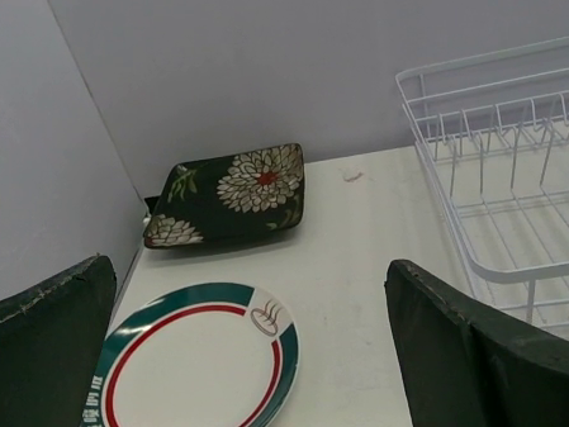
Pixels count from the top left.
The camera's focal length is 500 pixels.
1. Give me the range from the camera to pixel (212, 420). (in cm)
39.3 centimetres, roughly.
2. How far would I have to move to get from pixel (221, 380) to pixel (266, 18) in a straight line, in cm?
42.2 centimetres
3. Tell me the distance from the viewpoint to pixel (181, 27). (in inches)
It's roughly 24.0 inches from the lens.
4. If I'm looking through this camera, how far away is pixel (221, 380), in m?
Its depth is about 0.424 metres.
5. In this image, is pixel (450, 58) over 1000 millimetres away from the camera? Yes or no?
No
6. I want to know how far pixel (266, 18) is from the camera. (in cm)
That's 60.3 centimetres.
